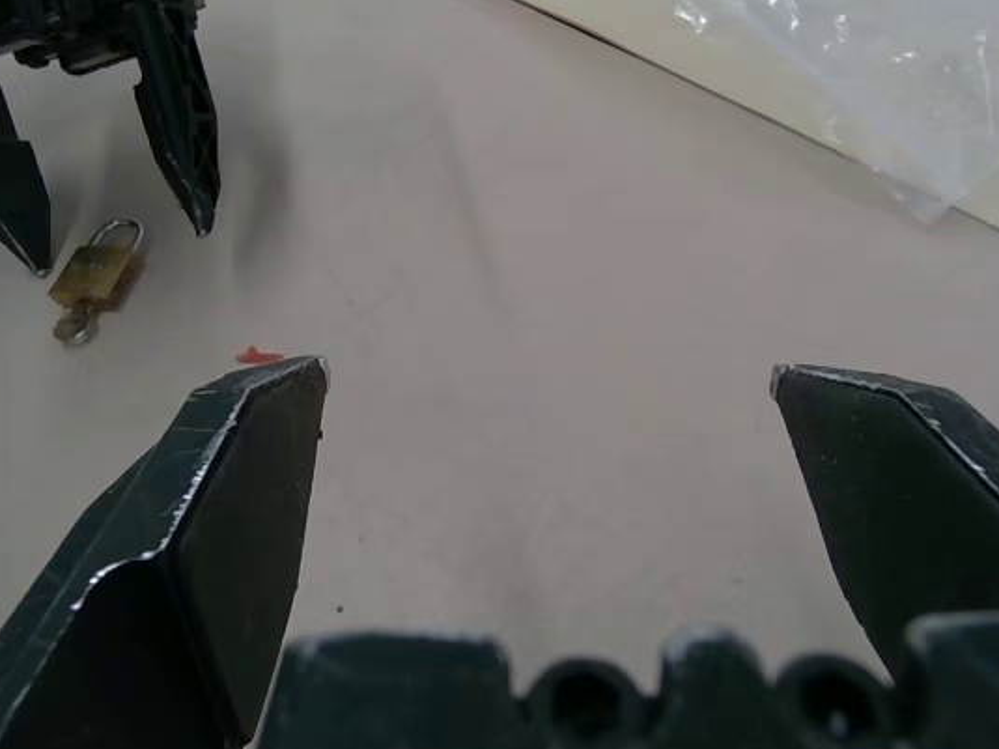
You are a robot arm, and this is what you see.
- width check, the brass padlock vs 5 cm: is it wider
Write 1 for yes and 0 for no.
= 0
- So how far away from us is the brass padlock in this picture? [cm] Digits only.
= 26
